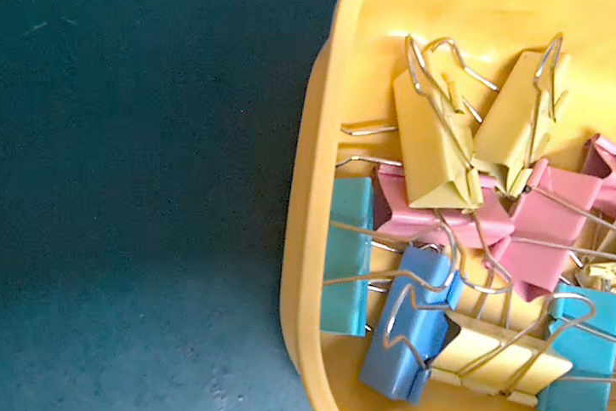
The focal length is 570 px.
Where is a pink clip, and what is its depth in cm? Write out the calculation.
Position in the image: (541, 219)
Endpoints: (515, 288), (573, 172)
Apparent size = sqrt((573 - 515)^2 + (288 - 172)^2) = 130 px
Actual size: about 4.9 cm
Distance from the camera = focal length * actual size / apparent size = 570 * 4.9 / 130 = 21.5 cm
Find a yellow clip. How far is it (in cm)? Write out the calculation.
Position in the image: (513, 138)
Endpoints: (493, 174), (561, 47)
Apparent size = sqrt((561 - 493)^2 + (174 - 47)^2) = 144 px
Actual size: about 5.2 cm
Distance from the camera = focal length * actual size / apparent size = 570 * 5.2 / 144 = 20.6 cm
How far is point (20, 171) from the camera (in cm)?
18.2
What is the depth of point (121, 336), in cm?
19.1
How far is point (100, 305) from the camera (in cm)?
18.9
